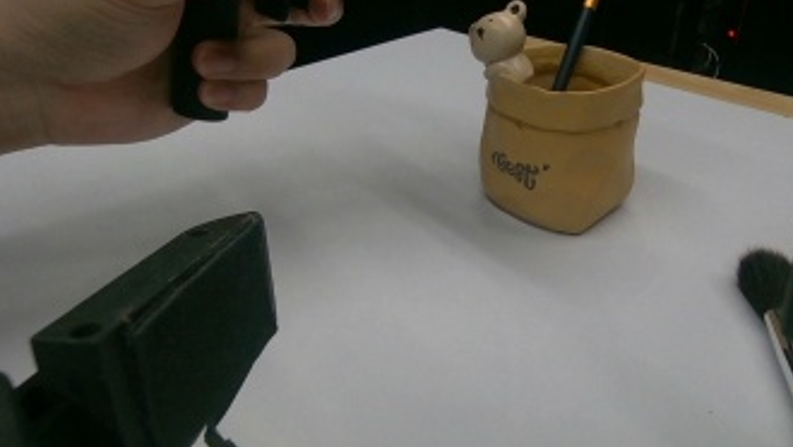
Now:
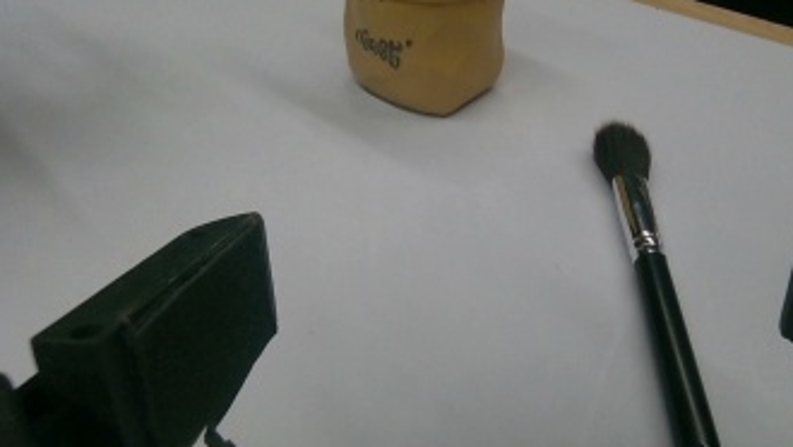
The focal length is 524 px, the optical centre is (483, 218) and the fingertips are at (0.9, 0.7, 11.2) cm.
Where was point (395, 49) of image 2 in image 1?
[531, 172]
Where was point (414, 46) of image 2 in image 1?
[550, 170]
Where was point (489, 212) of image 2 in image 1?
[628, 342]
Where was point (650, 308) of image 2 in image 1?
out of view
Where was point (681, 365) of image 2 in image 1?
out of view
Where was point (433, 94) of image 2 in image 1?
[566, 214]
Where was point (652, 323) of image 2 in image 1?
out of view
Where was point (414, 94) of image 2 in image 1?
[547, 214]
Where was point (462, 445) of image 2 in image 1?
out of view
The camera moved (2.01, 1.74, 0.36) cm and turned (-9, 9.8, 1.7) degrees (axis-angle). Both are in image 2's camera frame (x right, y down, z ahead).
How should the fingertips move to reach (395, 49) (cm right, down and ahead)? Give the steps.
Same point in image 1: (531, 172)
Lens distortion: small
With the camera's turn undone = (531, 172) rotated by (9, -9.8, -1.7) degrees = (438, 87)
Shift in x = 438 - 395 = 43 px
Pixels from centre = 438 - 483 = -45 px
Depth = (focal length · move right - pixels from centre · move ahead) / shift = (524 · 2.01 - (-45) · 0.36) / 43 = (1053.24 - (-16.2)) / 43 = 1069.44 / 43 = 24.9 cm
Right of the camera = (x - centre x) · depth / focal length = (395 - 483) · 24.9 / 524 = -4.2 cm
Down from the camera = (y - centre y) · depth / focal length = (49 - 218) · 24.9 / 524 = -8.0 cm
Offset = (right, down, depth) - fingertips = (-4.2, -8.0, 24.9) - (0.9, 0.7, 11.2) = (-5.1, -8.7, 13.7) cm
If I closed now, would that point be between the fingertips? no
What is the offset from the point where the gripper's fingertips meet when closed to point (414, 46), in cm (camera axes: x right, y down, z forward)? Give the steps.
Same point in image 1: (550, 170)
Lens distortion: small
With the camera's turn undone = (550, 170) rotated by (9, -9.8, -1.7) degrees = (458, 85)
Shift in x = 458 - 414 = 44 px
Pixels from centre = 458 - 483 = -25 px
Depth = (focal length · move right - pixels from centre · move ahead) / shift = (524 · 2.01 - (-25) · 0.36) / 44 = (1053.24 - (-9)) / 44 = 1062.24 / 44 = 24.1 cm
Right of the camera = (x - centre x) · depth / focal length = (414 - 483) · 24.1 / 524 = -3.2 cm
Down from the camera = (y - centre y) · depth / focal length = (46 - 218) · 24.1 / 524 = -7.9 cm
Offset = (right, down, depth) - fingertips = (-3.2, -7.9, 24.1) - (0.9, 0.7, 11.2) = (-4.1, -8.6, 12.9) cm
If I closed now, would that point be between the fingertips? no
